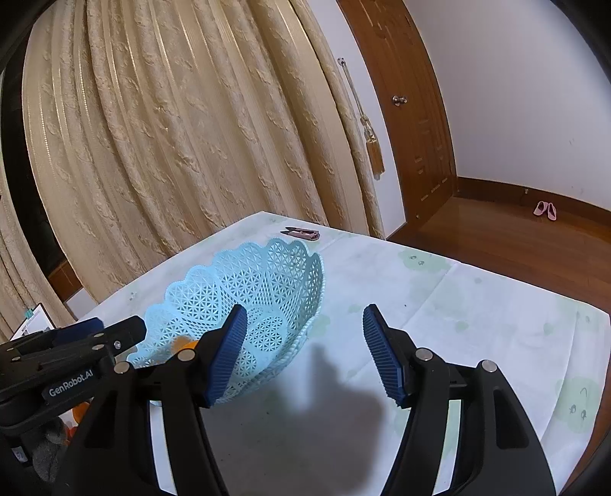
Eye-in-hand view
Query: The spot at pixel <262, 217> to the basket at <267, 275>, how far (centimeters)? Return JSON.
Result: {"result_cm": 30.2}
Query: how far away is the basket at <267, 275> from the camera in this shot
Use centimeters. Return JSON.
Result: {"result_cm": 27.5}
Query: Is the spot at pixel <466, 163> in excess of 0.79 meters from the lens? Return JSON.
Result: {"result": true}
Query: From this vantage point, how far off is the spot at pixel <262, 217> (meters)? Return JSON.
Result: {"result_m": 0.551}
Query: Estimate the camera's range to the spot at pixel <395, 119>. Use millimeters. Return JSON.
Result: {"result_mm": 1226}
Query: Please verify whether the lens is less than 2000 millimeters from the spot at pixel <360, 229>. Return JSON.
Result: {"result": true}
